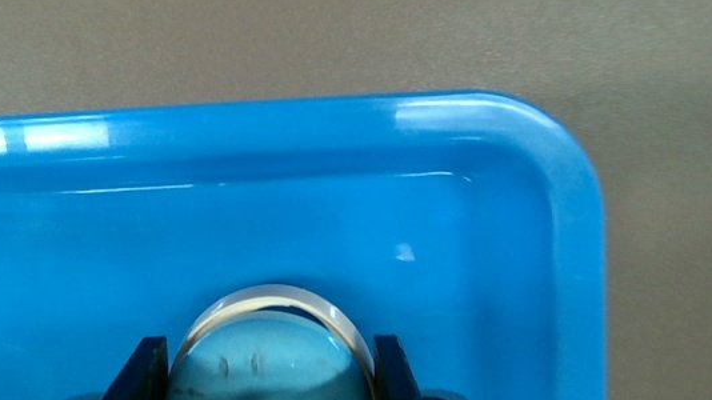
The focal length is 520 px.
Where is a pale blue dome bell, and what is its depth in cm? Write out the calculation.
Position in the image: (272, 380)
Edge pixels: (168, 385), (374, 385)
Size in pixels = 374 − 168 = 206 px
True size ≈ 5.5 cm
Depth = focal length × true size ÷ size in pixels = 520 × 5.5 ÷ 206 = 13.9 cm
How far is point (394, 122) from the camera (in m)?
0.138
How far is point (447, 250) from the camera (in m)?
0.168
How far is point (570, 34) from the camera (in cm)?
16.5
